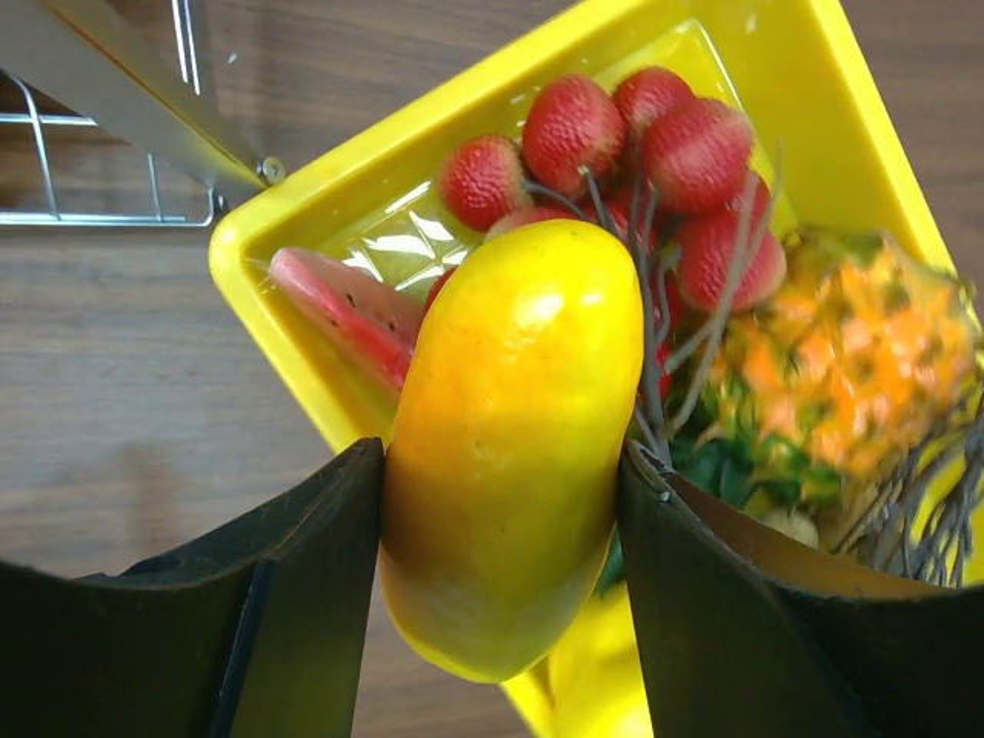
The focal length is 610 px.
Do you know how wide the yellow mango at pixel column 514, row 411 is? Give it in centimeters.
About 4.9 cm
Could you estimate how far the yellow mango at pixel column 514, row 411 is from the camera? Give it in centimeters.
About 11.4 cm
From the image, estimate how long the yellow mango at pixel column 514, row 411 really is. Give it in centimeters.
About 10.5 cm
